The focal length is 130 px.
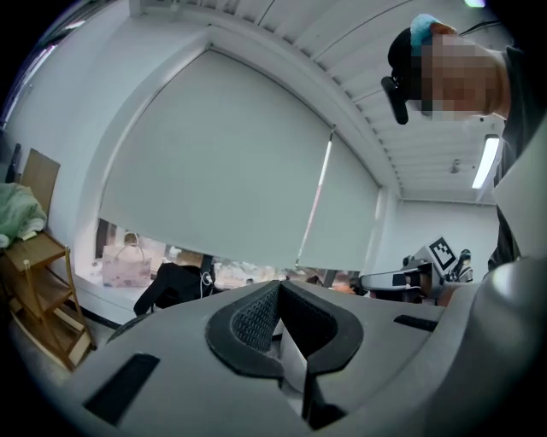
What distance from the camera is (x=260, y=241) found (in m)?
1.031

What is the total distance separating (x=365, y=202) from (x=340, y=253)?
980 millimetres

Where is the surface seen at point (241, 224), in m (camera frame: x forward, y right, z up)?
(0.949, -0.246, -0.047)

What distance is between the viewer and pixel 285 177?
109.9cm

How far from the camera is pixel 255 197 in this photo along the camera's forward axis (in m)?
0.989

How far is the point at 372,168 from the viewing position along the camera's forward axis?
1837 mm

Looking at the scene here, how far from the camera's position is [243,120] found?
876 millimetres

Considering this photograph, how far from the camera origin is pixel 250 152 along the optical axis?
36.87 inches

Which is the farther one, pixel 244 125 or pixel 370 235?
pixel 370 235

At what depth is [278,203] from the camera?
1085 mm

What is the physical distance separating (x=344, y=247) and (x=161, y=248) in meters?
2.057

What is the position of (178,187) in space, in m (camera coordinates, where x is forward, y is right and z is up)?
(0.719, -0.625, 0.205)

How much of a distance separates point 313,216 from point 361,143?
1368mm

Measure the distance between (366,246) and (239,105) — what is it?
263.7 centimetres

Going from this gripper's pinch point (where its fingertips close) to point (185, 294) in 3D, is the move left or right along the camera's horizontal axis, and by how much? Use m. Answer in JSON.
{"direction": "left", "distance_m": 0.435}

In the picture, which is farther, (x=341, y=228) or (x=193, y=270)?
(x=341, y=228)

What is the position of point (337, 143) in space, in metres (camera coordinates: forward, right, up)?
(1.434, 0.804, 0.964)

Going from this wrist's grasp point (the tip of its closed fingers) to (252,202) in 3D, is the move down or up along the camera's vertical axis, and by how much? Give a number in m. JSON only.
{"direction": "up", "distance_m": 0.176}

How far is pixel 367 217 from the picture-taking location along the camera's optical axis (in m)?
1.918

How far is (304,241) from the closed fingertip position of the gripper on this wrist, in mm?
1192

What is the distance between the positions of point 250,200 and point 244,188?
104 millimetres

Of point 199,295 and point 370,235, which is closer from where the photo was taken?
point 199,295

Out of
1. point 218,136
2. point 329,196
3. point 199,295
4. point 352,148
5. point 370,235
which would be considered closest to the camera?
point 199,295

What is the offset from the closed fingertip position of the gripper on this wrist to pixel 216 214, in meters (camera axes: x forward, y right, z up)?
(0.749, -0.410, 0.082)

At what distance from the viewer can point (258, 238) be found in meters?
1.022

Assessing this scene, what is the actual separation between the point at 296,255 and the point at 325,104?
172.1 centimetres

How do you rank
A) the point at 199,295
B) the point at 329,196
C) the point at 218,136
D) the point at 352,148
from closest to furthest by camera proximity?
1. the point at 199,295
2. the point at 218,136
3. the point at 329,196
4. the point at 352,148
